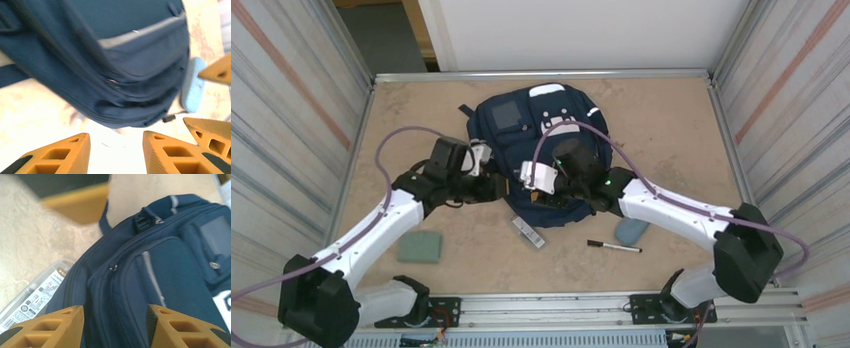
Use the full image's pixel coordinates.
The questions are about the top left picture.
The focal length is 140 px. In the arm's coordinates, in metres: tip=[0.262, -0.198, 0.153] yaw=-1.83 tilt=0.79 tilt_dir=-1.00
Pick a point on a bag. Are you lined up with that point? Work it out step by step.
Bag: pixel (108, 54)
Going straight down, the gripper lands at: (62, 116)
Gap right in the picture ~ 0.018 m
Gap up in the picture ~ 0.071 m
Picture right, in the arm's axes = (cos(yaw), sin(yaw)) = (cos(-1.83), sin(-1.83)) = (-0.256, -0.967)
Picture up, in the arm's axes = (-sin(yaw), cos(yaw)) = (0.967, -0.256)
Move = gap right * picture right + gap up * picture up = 0.018 * (-0.256, -0.967) + 0.071 * (0.967, -0.256) = (0.064, -0.036) m
Target = tip + move = (0.262, -0.198) + (0.064, -0.036) = (0.326, -0.234) m
Length of the move = sqrt(0.064**2 + (-0.036)**2) = 0.073 m
Lined up (within 0.02 m)? 0.073 >= 0.02, so no
